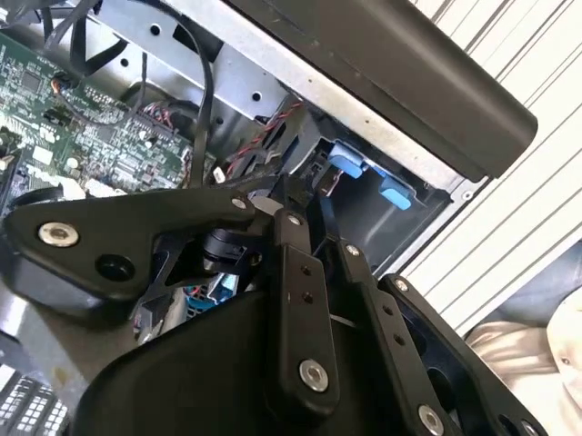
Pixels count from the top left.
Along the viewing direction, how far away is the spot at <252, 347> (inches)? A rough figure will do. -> 3
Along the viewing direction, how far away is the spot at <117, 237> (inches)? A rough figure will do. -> 3
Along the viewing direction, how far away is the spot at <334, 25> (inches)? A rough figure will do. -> 5
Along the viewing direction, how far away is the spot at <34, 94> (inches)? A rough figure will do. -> 11
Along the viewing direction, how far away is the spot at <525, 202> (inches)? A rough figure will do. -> 15
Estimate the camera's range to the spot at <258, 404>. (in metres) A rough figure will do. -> 0.06
